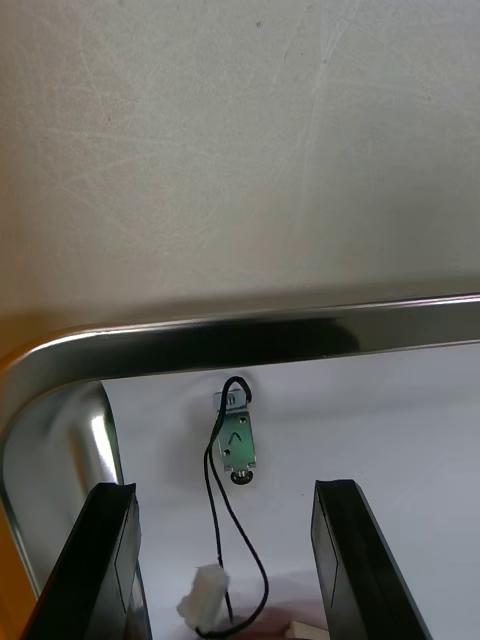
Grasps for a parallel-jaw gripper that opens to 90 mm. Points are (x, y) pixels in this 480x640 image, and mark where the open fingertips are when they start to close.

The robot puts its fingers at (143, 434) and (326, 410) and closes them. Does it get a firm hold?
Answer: Yes

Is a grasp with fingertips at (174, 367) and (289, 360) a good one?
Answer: No

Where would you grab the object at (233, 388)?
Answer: [[178, 426], [287, 420]]

